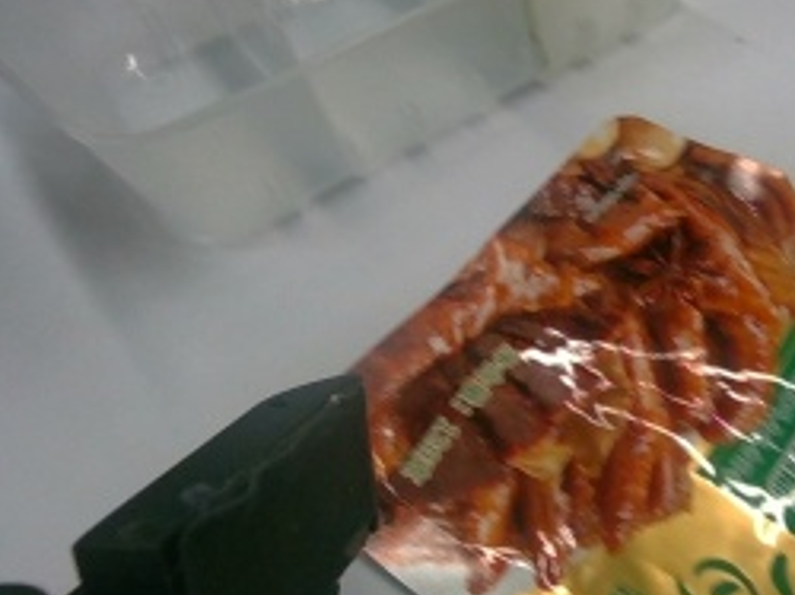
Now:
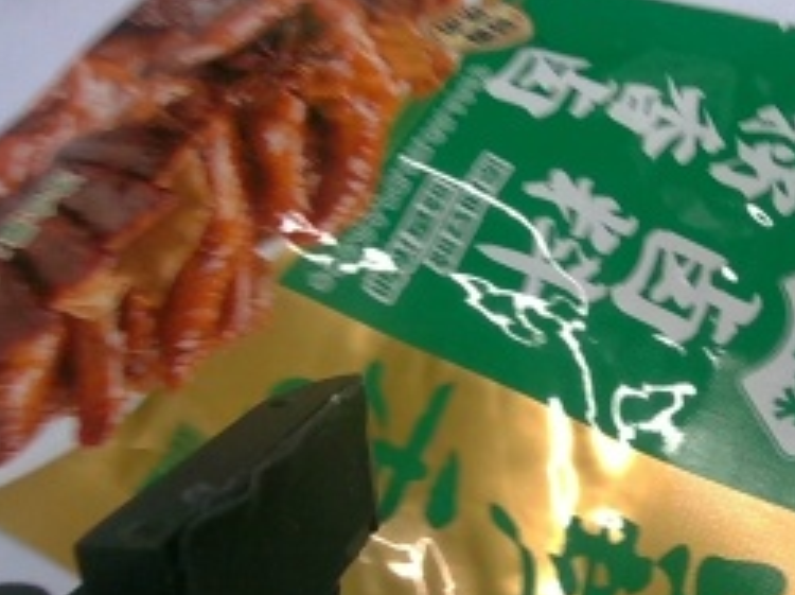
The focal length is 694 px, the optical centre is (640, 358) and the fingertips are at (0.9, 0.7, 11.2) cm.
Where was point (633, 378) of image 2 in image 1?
out of view
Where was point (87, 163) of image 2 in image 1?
[520, 339]
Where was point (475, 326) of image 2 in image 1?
out of view
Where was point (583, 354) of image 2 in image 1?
out of view
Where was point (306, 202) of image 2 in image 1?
[713, 404]
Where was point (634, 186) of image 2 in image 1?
out of view
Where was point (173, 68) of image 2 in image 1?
[581, 262]
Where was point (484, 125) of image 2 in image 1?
out of view
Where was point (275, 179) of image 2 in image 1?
[685, 380]
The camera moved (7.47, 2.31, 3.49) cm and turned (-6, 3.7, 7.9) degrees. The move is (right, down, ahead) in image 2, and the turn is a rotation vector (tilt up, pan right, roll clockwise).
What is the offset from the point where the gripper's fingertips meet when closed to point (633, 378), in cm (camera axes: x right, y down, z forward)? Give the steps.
Same point in image 1: out of view, so can't triangulate
Depth by eye ~ 12.1 cm
Right of the camera = (x - centre x) * depth / focal length = (633 - 640) * 12.1 / 694 = -0.1 cm
Down from the camera = (y - centre y) * depth / focal length = (378 - 358) * 12.1 / 694 = 0.3 cm
From the fingertips = (right, down, depth) - fingertips = (-0.1, 0.3, 12.1) - (0.9, 0.7, 11.2) = (-1.0, -0.4, 0.9) cm
Would closing now pinch that exact spot? maybe
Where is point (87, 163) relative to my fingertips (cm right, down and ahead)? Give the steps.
Same point in image 1: (520, 339)
Lens distortion: small
Corrected for the turn = (520, 339) rotated by (6, -3.7, -7.9) degrees = (466, 285)
Shift in x = 466 - 87 = 379 px
Pixels from centre = 466 - 640 = -174 px
Depth = (focal length * move right - pixels from centre * move ahead) / shift = (694 * 7.47 - (-174) * 3.49) / 379 = (5184.18 - (-607.26)) / 379 = 5791.44 / 379 = 15.3 cm
Right of the camera = (x - centre x) * depth / focal length = (87 - 640) * 15.3 / 694 = -12.2 cm
Down from the camera = (y - centre y) * depth / focal length = (163 - 358) * 15.3 / 694 = -4.3 cm
From the fingertips = (right, down, depth) - fingertips = (-12.2, -4.3, 15.3) - (0.9, 0.7, 11.2) = (-13.1, -5.0, 4.1) cm
Would closing now pinch that exact spot? no
